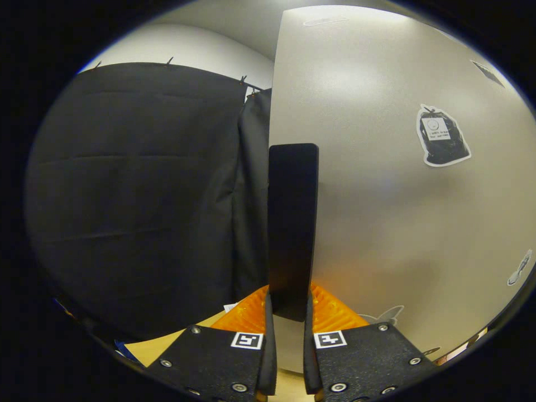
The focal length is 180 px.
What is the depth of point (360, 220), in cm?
12.8
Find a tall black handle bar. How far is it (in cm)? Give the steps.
Pixel: (292, 223)
Endpoints: (267, 232), (315, 233)
Span in pixels = √((315 − 267)² + (233 − 232)²) = 48 px
Physical span ≈ 3.2 cm
Distance from the camera = focal length × physical span / span in pixels = 180 × 3.2 / 48 = 12.0 cm
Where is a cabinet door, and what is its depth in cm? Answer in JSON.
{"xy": [405, 223], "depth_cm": 11.2}
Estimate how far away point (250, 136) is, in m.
0.781
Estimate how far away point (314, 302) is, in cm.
10.6
